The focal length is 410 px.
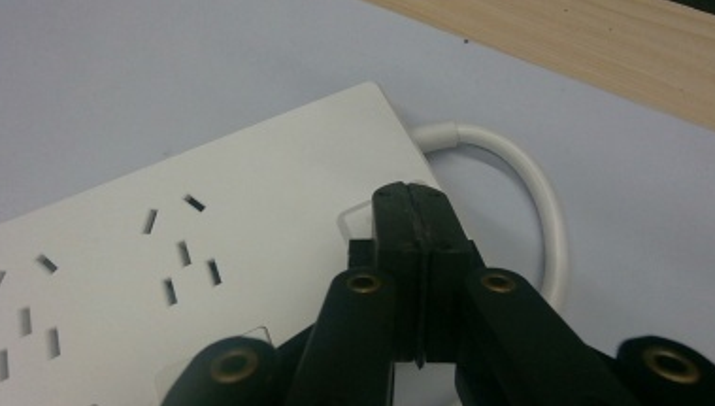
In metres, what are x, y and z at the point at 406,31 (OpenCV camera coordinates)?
(0.023, -0.079, 0.187)

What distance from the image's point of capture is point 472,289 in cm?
6.9

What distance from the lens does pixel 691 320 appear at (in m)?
0.124

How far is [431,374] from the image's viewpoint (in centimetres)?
10.2

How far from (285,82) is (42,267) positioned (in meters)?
0.109

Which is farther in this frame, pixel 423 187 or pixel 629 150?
pixel 629 150

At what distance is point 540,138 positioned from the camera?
15.6cm

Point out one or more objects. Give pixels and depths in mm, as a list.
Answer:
- strip (185, 252): 120 mm

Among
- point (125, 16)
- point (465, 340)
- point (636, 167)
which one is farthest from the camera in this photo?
point (125, 16)

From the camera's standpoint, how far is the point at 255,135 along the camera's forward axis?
0.136 metres

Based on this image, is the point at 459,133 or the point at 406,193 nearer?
the point at 406,193

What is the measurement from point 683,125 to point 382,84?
0.391ft

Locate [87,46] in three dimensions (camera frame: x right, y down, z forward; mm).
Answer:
(-128, -74, 195)

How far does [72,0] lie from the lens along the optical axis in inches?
8.26

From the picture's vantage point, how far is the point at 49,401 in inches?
4.11

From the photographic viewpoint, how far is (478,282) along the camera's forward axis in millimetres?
71

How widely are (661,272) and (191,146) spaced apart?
0.576ft

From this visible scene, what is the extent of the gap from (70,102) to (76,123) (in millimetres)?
13
